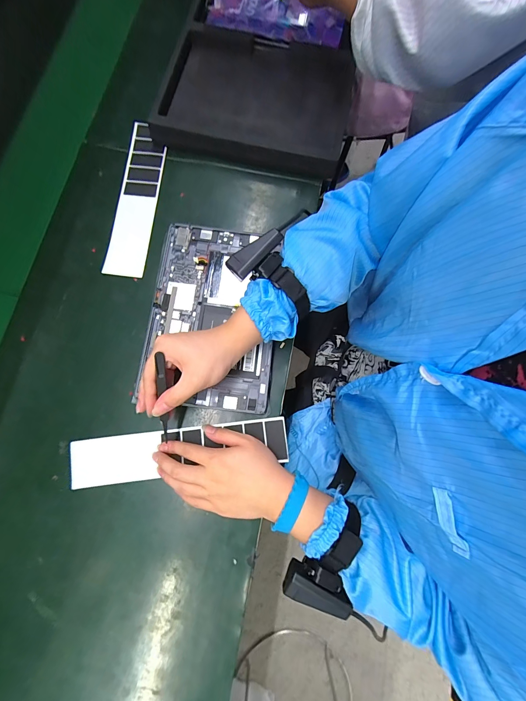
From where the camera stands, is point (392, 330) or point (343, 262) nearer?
point (392, 330)

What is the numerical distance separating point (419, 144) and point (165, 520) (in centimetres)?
47.4

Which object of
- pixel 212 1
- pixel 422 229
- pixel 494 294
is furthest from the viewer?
pixel 212 1

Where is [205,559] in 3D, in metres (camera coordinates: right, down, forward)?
(-0.069, 0.251, 0.346)

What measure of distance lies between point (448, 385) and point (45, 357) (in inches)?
18.16

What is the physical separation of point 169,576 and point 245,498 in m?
0.135

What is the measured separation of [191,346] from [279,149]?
339 mm

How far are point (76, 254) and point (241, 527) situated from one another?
1.427ft

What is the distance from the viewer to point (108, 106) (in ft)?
1.534

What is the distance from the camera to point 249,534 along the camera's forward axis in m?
0.348

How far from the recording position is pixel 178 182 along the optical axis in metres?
0.452

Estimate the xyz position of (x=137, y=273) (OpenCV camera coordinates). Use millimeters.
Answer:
(-181, -112, 417)

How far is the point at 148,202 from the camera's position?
0.439 m

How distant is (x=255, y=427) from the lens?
0.378 meters

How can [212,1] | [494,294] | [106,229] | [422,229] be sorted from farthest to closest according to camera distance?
1. [212,1]
2. [106,229]
3. [422,229]
4. [494,294]

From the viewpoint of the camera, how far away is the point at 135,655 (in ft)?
1.057

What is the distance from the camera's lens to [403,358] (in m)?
0.268

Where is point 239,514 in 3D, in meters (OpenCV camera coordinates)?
(-0.027, 0.191, 0.337)

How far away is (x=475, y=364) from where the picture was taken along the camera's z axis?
0.198 metres

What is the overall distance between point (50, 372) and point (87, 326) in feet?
0.246

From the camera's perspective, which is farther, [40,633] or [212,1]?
[212,1]

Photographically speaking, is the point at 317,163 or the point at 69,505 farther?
the point at 317,163

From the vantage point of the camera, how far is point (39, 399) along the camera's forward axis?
0.375 m
